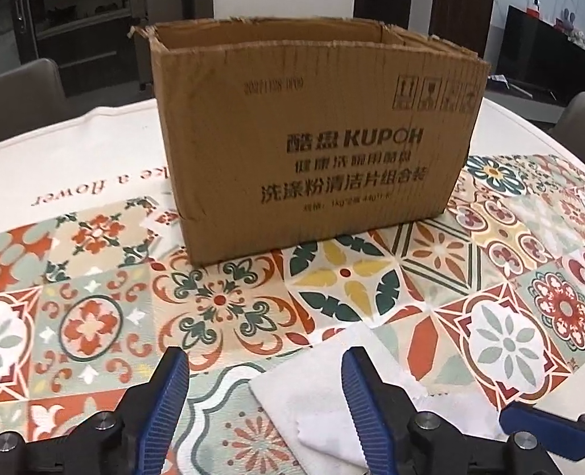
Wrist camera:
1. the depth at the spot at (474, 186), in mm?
366 mm
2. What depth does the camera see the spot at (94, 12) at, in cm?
240.2 cm
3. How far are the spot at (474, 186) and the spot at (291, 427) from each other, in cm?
33.6 cm
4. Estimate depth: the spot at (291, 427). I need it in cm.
15.8 cm
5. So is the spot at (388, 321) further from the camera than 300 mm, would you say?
no
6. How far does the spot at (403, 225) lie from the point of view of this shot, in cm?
29.8 cm
